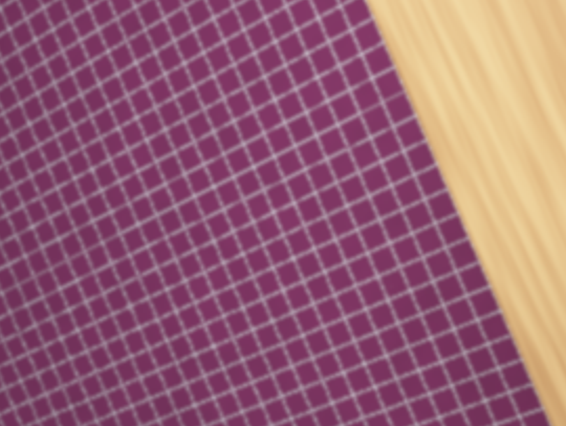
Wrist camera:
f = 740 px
Comparing the surface at (390, 382) with the surface at (24, 192), the object at greater depth is the surface at (24, 192).
Of the surface at (531, 271) and the surface at (172, 242), the one in front from the camera's view is the surface at (531, 271).
The estimated depth of the surface at (305, 215) from the camera is 1.28 m.
A string stretched from the surface at (172, 242) to the surface at (390, 382) would measure 0.47 m.
